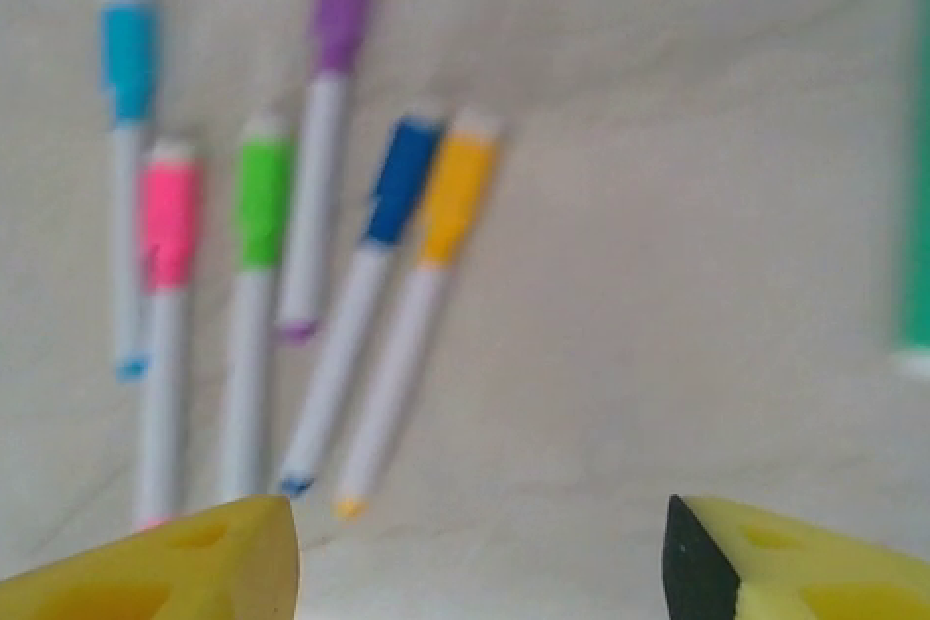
Question: Suppose someone rolled the pink cap near (170, 190) directly at the yellow-capped pen near (465, 162). Would it head toward the left or right of the photo?
Answer: right

Question: If the pink cap near (170, 190) slid into the yellow-capped pen near (465, 162), which way would the yellow-capped pen near (465, 162) get knocked from the camera's view, right or left?
Answer: right

